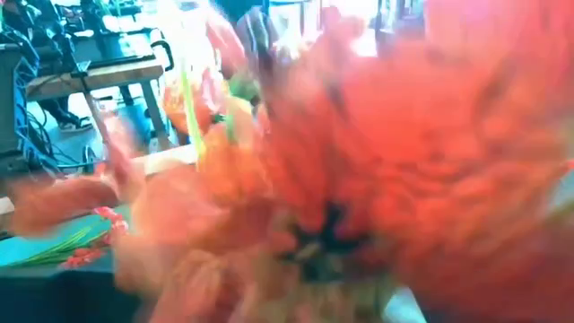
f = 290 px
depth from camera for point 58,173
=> 49.7 cm
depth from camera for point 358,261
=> 6.9 cm
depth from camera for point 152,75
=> 135.3 cm
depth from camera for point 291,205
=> 7.1 cm
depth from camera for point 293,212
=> 7.1 cm
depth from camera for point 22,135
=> 45.2 cm
